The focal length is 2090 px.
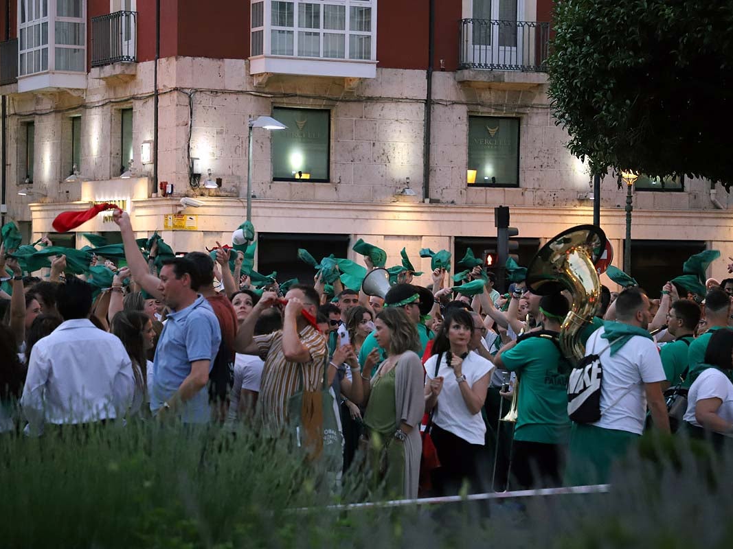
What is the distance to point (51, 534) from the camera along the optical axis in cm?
708

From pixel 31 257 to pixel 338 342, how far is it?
5137 mm

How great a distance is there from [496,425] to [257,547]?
31.0 ft

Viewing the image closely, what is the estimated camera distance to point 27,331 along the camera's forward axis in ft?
42.7

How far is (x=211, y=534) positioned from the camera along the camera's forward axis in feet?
23.0

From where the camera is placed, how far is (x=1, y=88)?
5224 centimetres

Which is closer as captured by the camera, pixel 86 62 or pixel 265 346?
pixel 265 346

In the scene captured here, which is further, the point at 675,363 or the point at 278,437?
the point at 675,363

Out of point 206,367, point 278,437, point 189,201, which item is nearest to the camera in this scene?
point 278,437

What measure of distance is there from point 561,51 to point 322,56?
18552 millimetres

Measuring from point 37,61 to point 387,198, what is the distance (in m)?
9.37

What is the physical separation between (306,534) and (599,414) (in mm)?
5342

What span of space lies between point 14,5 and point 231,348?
42.6 m

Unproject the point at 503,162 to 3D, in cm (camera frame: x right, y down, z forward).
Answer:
(311, -255, 4747)

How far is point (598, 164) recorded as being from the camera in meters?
26.6

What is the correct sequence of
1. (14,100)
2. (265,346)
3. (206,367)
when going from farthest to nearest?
(14,100)
(265,346)
(206,367)

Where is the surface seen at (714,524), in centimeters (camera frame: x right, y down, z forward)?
(79, 57, 474)

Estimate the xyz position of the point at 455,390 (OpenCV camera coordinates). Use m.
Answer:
(0.56, 0.73, 13.29)

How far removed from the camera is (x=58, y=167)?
163 ft

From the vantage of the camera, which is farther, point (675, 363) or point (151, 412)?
point (675, 363)

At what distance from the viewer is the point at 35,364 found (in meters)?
10.6

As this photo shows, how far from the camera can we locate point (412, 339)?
12562 mm

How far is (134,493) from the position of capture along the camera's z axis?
730cm
